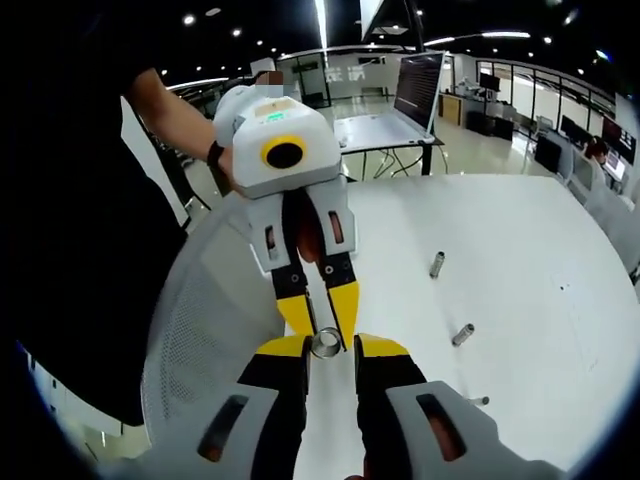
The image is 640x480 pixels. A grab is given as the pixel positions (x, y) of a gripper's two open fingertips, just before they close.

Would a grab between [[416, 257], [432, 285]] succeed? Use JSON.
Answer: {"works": false, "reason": "misses"}

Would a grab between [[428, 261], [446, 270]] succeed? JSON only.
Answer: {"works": true}

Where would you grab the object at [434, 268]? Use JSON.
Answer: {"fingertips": [[429, 254], [445, 280]]}

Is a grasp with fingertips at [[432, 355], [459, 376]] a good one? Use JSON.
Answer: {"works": false, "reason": "misses"}

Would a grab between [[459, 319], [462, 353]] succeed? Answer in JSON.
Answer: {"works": true}

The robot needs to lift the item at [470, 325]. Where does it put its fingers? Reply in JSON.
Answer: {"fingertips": [[448, 341], [475, 330]]}

